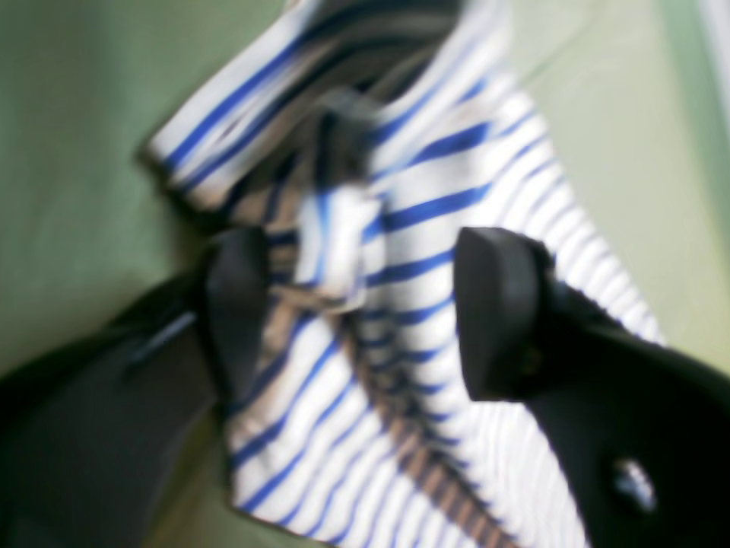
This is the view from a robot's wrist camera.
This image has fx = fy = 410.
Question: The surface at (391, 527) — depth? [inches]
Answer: Roughly 8.6 inches.

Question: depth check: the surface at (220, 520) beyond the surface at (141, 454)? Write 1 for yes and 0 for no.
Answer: 1

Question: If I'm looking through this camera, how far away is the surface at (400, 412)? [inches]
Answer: Roughly 8.3 inches.

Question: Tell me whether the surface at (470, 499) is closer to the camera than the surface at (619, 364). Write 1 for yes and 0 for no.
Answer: 0

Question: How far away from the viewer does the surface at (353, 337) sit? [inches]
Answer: Roughly 7.8 inches.

